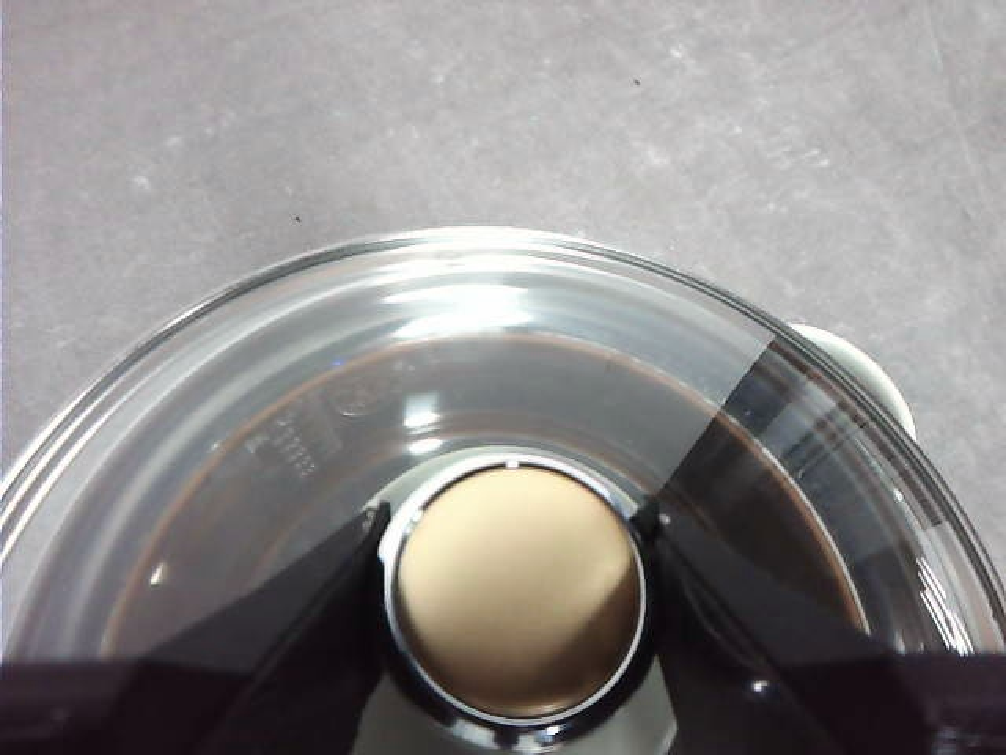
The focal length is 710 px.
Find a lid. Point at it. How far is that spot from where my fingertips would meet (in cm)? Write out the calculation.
Where the fingertips would meet: pixel (514, 522), depth ≈ 13.3 cm
Lid: pixel (368, 362), depth ≈ 17.5 cm
Forward = object depth - fingertip depth = 17.5 - 13.3 = 4.2 cm
Right of the fingertips ≈ -3.6 cm
Down from the fingertips ≈ -3.1 cm
Straight-line distance = sqrt(forward^2 + right^2 + down^2) = sqrt(4.2^2 + (-3.6)^2 + (-3.1)^2) = 6.3 cm
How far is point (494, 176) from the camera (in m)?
0.421
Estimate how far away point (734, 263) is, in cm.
40.3
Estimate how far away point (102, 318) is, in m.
0.370
